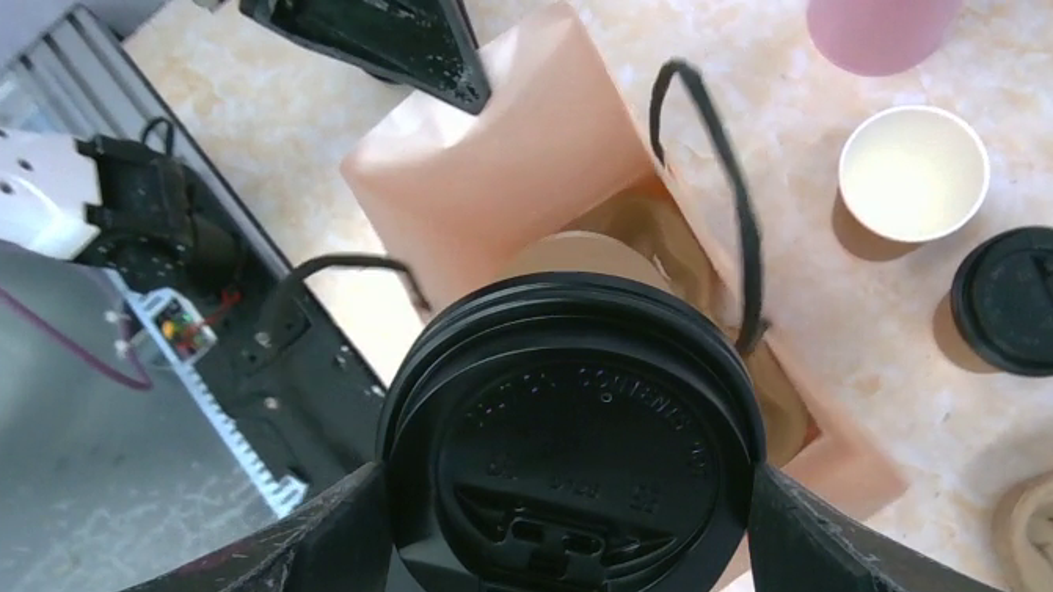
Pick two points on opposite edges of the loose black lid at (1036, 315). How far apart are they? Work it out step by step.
Physical span: about 8.7 cm
Edges: (1036, 226), (1036, 376)
Apparent span = 376 - 226 = 150 px
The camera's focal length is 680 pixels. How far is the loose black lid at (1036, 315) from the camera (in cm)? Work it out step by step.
Distance from the camera = focal length * physical span / apparent span = 680 * 8.7 / 150 = 39.4 cm
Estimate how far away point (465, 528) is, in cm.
14.1
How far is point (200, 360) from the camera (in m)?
0.568
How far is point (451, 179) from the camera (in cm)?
31.7
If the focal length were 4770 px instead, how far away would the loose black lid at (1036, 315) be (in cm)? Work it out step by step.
Distance from the camera = focal length * physical span / apparent span = 4770 * 8.7 / 150 = 276.7 cm
